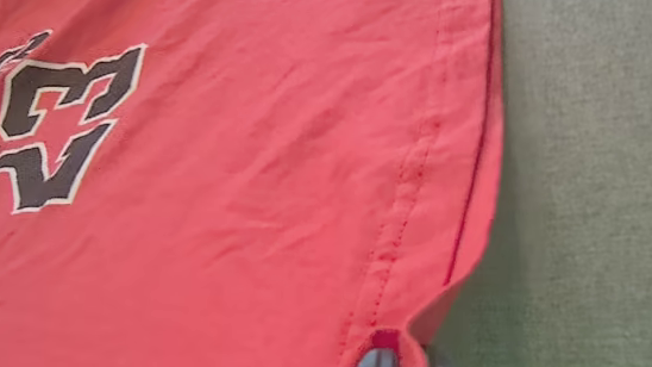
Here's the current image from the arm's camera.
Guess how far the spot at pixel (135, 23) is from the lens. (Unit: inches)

11.8 in.

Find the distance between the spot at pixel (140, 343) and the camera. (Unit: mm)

185 mm.

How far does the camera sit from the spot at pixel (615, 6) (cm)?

20.6 cm.

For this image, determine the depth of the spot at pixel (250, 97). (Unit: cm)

23.7 cm.

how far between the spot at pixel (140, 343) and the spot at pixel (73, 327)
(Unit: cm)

3.2 cm.

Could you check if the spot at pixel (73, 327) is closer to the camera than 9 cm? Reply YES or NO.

NO.

